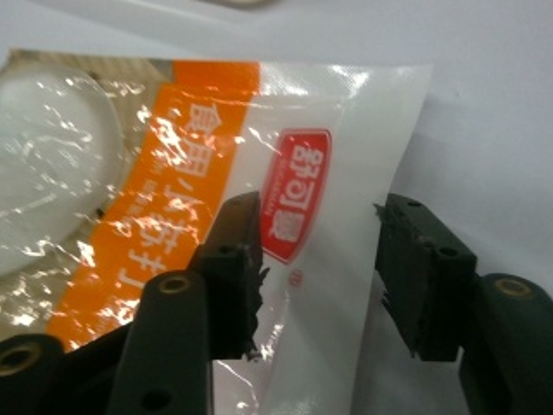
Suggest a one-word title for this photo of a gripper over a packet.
Reaching
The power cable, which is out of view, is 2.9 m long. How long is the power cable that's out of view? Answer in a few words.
2.9 m
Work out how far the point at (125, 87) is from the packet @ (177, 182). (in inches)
2.1 in
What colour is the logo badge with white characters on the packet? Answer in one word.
Red
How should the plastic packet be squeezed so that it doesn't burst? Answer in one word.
Gently
